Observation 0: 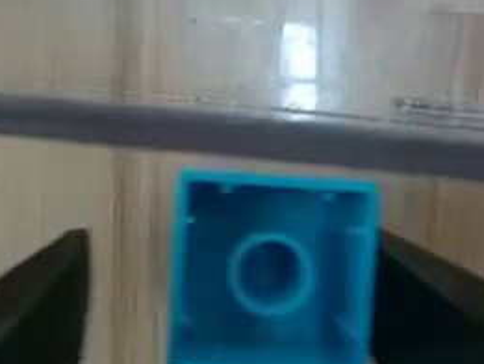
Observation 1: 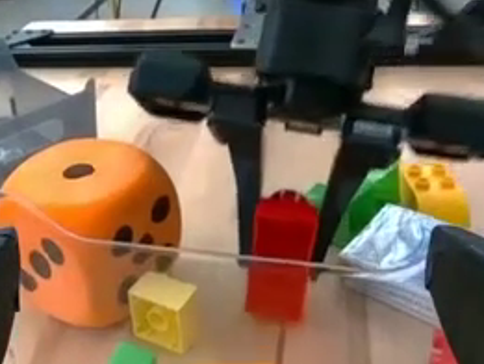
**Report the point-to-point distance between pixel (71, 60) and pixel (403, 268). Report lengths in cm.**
47.4 cm

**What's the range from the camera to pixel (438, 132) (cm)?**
29.7 cm

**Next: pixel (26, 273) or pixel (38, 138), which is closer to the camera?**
Pixel (26, 273)

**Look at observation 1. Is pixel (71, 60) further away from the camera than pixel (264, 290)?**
Yes

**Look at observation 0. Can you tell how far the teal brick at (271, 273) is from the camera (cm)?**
9.7 cm

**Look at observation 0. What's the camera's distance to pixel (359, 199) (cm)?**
9.3 cm

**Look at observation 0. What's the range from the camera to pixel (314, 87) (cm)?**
11.9 cm

